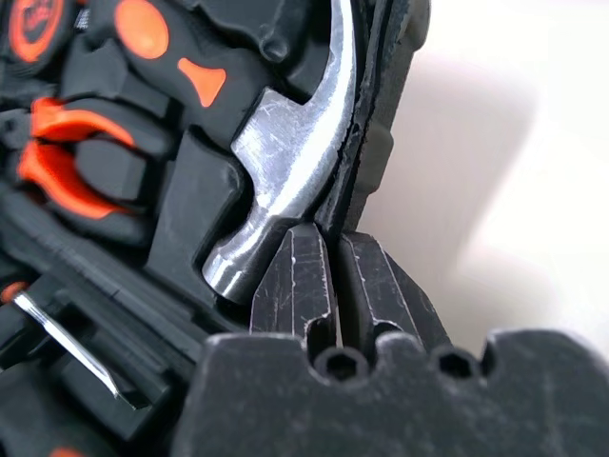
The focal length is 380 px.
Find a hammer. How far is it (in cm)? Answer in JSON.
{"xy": [288, 143], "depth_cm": 9.3}
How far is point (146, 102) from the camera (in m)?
0.139
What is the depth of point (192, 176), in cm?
10.5
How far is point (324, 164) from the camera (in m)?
0.089
